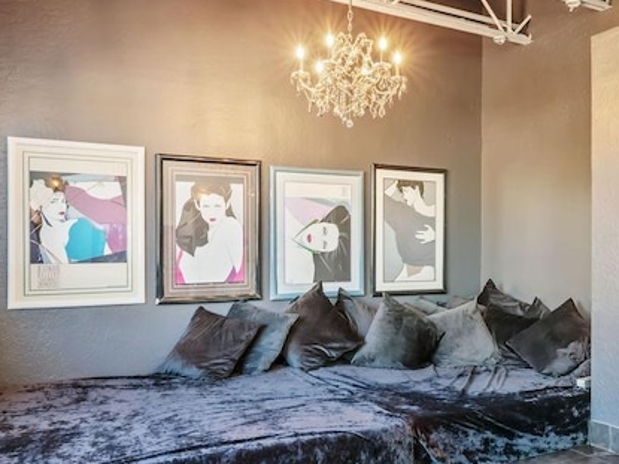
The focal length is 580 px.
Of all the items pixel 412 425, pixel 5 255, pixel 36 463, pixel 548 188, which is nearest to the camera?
pixel 36 463

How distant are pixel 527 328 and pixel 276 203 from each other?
2250 mm

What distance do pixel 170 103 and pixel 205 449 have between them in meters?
2.75

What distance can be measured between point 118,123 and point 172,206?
0.69m

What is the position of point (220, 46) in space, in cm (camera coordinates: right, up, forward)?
(-68, 143, 468)

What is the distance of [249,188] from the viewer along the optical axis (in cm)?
470

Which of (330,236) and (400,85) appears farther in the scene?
(330,236)

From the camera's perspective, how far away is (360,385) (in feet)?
12.7

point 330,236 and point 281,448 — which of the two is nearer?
point 281,448

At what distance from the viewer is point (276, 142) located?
4.83 metres

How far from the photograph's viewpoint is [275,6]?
488 centimetres

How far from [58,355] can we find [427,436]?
260cm

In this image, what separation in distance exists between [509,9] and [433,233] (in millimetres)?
2037

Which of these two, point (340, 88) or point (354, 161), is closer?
point (340, 88)

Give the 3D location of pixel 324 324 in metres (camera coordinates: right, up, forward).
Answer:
(0.12, -0.73, 4.53)

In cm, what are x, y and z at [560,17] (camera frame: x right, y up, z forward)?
(213, 182, 484)

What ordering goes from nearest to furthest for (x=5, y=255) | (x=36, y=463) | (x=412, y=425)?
(x=36, y=463) → (x=412, y=425) → (x=5, y=255)

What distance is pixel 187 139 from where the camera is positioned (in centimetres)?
455

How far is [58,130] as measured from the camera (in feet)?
13.8

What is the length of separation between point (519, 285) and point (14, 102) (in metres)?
4.25

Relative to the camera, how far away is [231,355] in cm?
413

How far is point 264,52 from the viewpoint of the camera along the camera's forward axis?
4.82 metres

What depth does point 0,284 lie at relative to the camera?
404 centimetres
